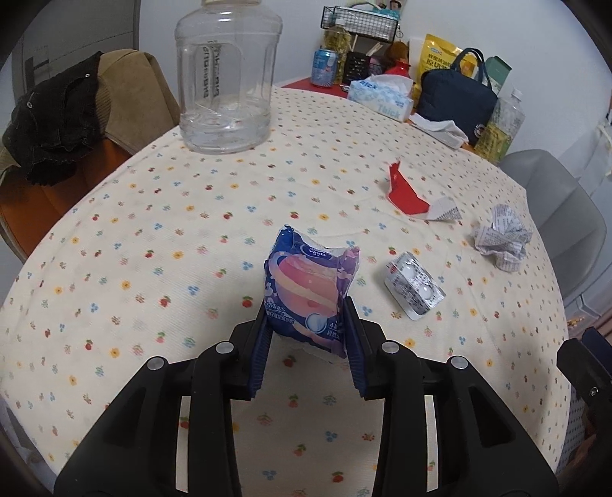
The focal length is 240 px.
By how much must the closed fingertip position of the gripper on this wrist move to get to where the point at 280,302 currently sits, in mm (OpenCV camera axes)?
(-11, -9, -27)

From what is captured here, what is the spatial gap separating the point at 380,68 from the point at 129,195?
844 mm

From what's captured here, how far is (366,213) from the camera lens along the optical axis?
21.6 cm

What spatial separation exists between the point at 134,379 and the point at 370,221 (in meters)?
0.205

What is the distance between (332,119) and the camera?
364 millimetres

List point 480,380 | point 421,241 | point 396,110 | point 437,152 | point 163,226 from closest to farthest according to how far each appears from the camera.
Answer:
1. point 480,380
2. point 163,226
3. point 421,241
4. point 437,152
5. point 396,110

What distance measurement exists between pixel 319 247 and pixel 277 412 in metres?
0.097

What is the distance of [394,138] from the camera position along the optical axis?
0.359 m

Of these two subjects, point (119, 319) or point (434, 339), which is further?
point (434, 339)

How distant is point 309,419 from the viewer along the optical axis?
0.338ft

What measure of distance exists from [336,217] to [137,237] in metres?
0.173

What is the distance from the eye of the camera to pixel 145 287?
0.134 meters

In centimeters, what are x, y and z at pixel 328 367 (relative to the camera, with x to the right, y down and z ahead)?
(1.3, 7.2, 12.4)

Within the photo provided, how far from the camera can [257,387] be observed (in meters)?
0.071

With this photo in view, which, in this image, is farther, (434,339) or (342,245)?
(342,245)

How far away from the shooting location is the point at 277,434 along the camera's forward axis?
0.095m

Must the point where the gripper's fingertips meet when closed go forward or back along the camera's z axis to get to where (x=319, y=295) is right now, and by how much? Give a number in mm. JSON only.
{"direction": "back", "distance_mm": 23}

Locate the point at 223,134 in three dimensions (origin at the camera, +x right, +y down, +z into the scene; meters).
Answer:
(-0.092, -0.124, 0.234)

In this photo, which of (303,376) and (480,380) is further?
(303,376)

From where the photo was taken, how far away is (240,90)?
20.6 cm

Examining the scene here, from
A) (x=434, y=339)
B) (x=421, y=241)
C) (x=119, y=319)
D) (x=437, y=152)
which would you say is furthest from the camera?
(x=437, y=152)

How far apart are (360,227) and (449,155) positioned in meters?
0.340

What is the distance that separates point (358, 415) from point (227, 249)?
142mm

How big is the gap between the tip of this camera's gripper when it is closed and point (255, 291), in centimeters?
3.8

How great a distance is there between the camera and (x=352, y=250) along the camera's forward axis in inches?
5.50

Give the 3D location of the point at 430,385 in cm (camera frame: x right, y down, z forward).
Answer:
(4.3, 4.8, 6.2)

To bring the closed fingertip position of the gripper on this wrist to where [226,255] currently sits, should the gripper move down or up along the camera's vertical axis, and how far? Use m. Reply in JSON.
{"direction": "up", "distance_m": 0.027}
